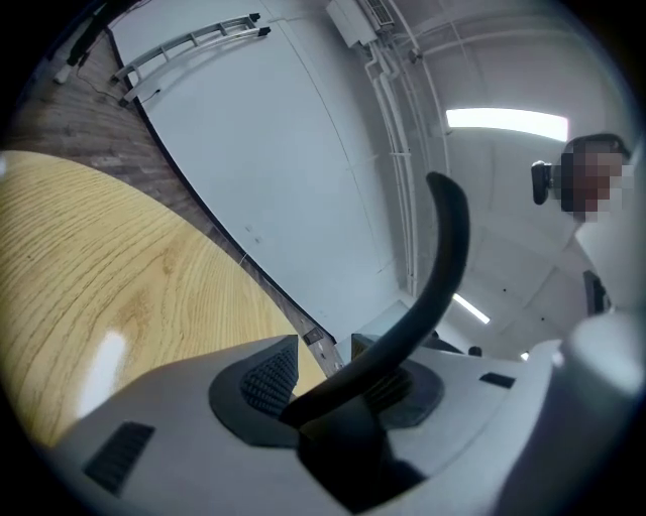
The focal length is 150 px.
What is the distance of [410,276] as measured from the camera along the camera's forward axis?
375.4 centimetres

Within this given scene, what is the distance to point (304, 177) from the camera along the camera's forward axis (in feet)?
6.863

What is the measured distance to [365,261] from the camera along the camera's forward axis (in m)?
3.410

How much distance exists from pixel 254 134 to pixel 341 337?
5373 millimetres

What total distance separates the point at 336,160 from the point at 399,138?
3.306ft

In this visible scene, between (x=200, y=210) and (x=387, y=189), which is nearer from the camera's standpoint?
(x=200, y=210)

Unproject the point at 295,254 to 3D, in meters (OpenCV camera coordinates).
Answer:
(-0.512, -0.045, 2.635)

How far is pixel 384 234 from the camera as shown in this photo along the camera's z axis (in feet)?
10.636

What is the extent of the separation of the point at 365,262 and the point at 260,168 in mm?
2760

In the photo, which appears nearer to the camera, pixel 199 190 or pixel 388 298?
pixel 199 190

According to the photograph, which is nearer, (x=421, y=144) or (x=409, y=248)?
(x=421, y=144)

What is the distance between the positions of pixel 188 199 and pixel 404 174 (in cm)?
317.5

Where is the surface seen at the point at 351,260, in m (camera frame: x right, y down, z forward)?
(0.583, 0.075, 3.219)

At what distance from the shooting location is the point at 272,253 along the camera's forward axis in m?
2.462

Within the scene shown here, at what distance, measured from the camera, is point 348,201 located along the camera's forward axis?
2543mm

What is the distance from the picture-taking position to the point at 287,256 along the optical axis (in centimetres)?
259.8

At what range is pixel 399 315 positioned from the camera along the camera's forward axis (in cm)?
400.9
